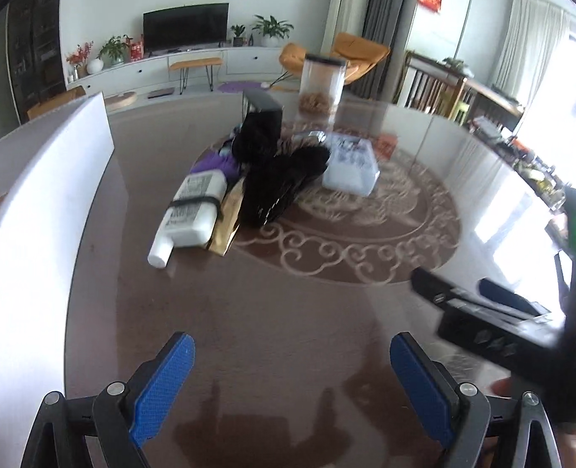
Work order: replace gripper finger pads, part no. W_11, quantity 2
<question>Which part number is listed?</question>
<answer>The listed part number is W_11.</answer>
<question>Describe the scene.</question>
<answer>A glossy brown table with a dark patterned design holds a cluster of small items, including a white bottle with a dark band and a clear container with a white lid. Blue-and-black gripper fingers are in the foreground, and a blurry black device is on the right. Behind the table are a white cabinet with a TV and plants, and a tan chair.</answer>
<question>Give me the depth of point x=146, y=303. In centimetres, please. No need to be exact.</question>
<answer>Roughly 19 centimetres.</answer>
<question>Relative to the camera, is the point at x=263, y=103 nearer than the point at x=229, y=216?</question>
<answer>no</answer>
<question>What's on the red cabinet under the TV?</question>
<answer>The cabinet under the TV is white, not red, and it has potted plants on it.</answer>
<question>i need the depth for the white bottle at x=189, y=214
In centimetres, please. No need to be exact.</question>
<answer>It's 23 centimetres away.</answer>
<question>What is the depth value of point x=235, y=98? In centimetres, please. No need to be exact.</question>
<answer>About 54 centimetres.</answer>
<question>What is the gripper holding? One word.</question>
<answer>Nothing</answer>
